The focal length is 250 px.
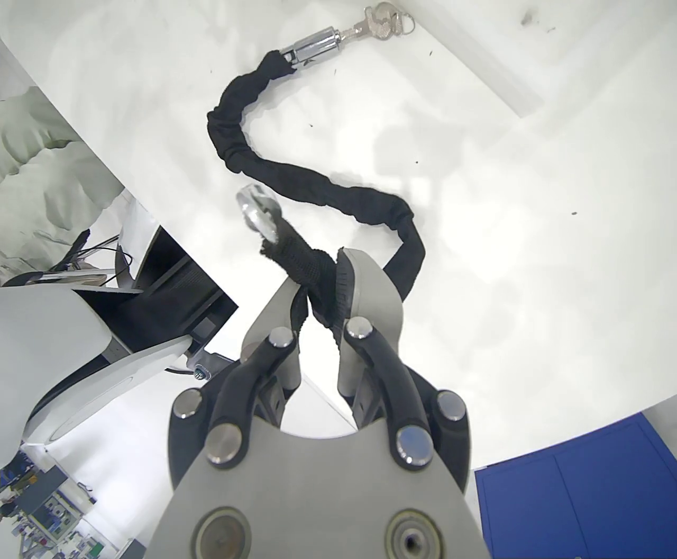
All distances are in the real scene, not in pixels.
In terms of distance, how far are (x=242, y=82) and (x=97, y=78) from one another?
0.224 m

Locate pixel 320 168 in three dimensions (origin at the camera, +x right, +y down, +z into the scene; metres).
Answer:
(-0.010, -0.098, 0.251)

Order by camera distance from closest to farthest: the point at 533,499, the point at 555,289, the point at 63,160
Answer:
1. the point at 555,289
2. the point at 63,160
3. the point at 533,499

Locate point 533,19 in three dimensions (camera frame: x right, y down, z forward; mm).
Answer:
(134, -161, 145)

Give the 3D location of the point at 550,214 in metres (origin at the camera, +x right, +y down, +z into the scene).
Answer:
(0.189, -0.045, 0.206)

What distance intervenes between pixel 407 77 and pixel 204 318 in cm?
76.5

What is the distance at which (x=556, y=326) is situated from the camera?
0.770 feet

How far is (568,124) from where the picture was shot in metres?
0.180

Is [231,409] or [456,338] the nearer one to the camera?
[231,409]

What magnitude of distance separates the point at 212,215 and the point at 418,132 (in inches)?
9.65

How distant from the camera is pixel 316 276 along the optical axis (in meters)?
0.115

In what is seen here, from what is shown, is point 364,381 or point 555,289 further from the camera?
point 555,289

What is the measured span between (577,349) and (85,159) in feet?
3.181

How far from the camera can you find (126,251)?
0.740 metres

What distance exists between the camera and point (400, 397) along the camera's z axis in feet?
0.218

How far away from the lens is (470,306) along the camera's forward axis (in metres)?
0.255

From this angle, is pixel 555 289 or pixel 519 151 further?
pixel 555 289

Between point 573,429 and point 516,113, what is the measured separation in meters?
0.348

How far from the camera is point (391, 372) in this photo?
7.3cm

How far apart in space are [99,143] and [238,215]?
0.741ft

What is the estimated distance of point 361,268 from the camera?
111 mm

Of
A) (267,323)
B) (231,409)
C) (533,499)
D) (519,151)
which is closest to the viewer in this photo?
(231,409)

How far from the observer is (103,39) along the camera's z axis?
265 millimetres
